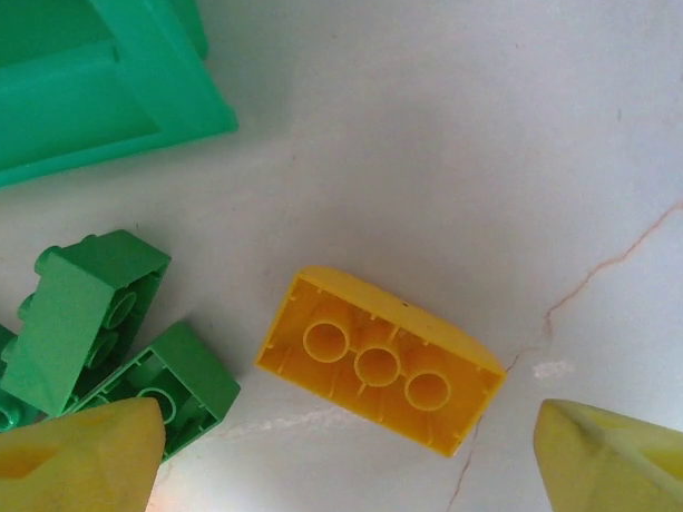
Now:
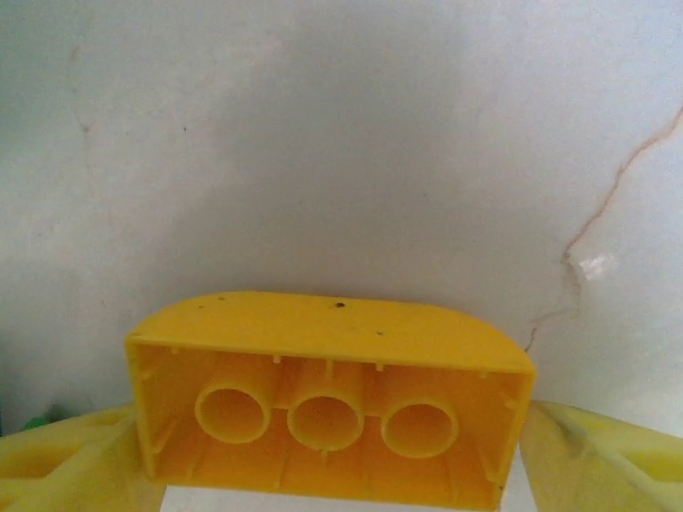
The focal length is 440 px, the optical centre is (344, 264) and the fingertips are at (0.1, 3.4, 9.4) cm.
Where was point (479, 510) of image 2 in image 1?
[441, 452]
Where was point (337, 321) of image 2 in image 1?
[405, 313]
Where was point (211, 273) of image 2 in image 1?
[328, 263]
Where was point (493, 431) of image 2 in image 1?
[468, 406]
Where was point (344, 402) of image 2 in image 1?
[394, 357]
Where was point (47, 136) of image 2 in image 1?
[268, 155]
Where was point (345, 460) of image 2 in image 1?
[371, 398]
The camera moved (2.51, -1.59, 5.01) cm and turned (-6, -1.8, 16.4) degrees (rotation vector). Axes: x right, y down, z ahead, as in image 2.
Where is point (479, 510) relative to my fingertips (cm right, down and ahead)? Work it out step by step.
Match in image 1: (441, 452)
Lens distortion: small
Without the rotation = (441, 452) rotated by (6, 1.8, -16.4) degrees = (493, 366)
Shift in y = 366 - 510 = -144 px
Pixels from centre = 366 - 264 = 102 px
Depth = (focal length * move down - pixels from centre * move ahead) / shift = (440 * (-1.59) - 102 * 5.01) / (-144) = (-699.6 - 511.02) / (-144) = -1210.62 / (-144) = 8.4 cm
Right of the camera = (x - centre x) * depth / focal length = (479 - 344) * 8.4 / 440 = 2.6 cm
Down from the camera = (y - centre y) * depth / focal length = (510 - 264) * 8.4 / 440 = 4.7 cm
Offset = (right, down, depth) - fingertips = (2.6, 4.7, 8.4) - (0.1, 3.4, 9.4) = (2.5, 1.3, -1.0) cm
If I closed now, would that point be between the fingertips? maybe
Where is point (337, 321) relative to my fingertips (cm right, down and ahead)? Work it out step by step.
Match in image 1: (405, 313)
Lens distortion: small
Without the rotation = (405, 313) rotated by (6, 1.8, -16.4) degrees = (424, 246)
Shift in x = 424 - 337 = 87 px
Pixels from centre = 424 - 344 = 80 px
Depth = (focal length * move right - pixels from centre * move ahead) / shift = (440 * 2.51 - 80 * 5.01) / 87 = (1104.4 - 400.8) / 87 = 703.6 / 87 = 8.1 cm
Right of the camera = (x - centre x) * depth / focal length = (337 - 344) * 8.1 / 440 = -0.1 cm
Down from the camera = (y - centre y) * depth / focal length = (321 - 264) * 8.1 / 440 = 1.0 cm
Offset = (right, down, depth) - fingertips = (-0.1, 1.0, 8.1) - (0.1, 3.4, 9.4) = (-0.2, -2.4, -1.3) cm
If I closed now, would that point be between the fingertips? no
